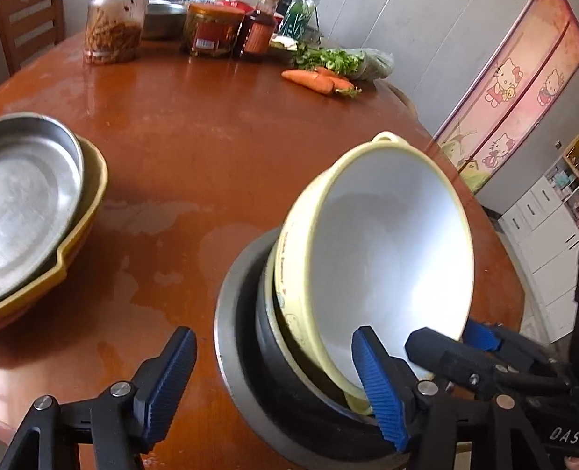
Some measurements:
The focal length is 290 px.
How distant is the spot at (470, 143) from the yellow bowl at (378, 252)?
82.3 inches.
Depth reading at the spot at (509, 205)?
95.3 inches.
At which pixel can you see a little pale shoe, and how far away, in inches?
Not in the image.
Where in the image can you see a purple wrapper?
Purple wrapper not found.
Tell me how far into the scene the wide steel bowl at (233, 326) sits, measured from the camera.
4.5 inches.
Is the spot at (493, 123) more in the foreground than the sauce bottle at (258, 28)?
No.
